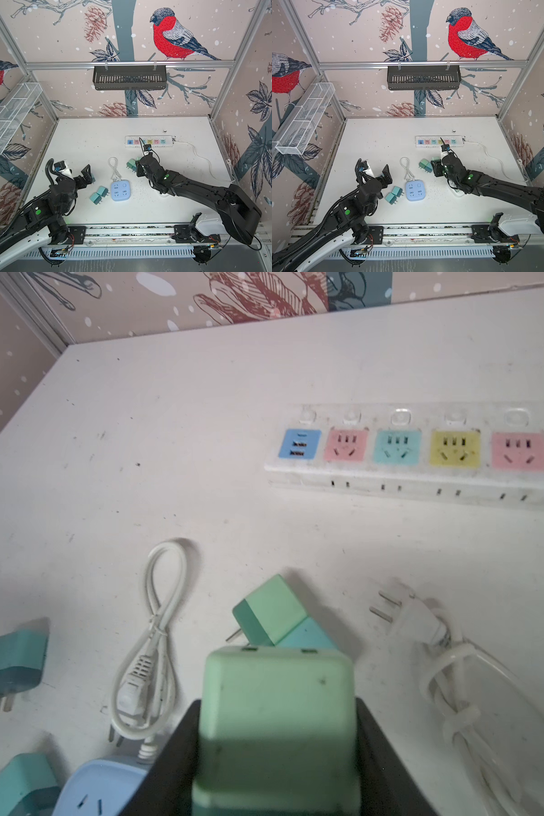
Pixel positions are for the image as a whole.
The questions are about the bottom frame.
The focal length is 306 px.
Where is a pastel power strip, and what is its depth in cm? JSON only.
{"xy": [502, 483], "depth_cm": 21.7}
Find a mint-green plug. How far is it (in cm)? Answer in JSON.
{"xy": [277, 681], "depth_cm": 7.8}
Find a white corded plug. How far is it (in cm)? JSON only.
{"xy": [410, 617], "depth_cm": 19.7}
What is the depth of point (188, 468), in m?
0.350
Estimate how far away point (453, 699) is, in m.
0.180
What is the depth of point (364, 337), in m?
0.374
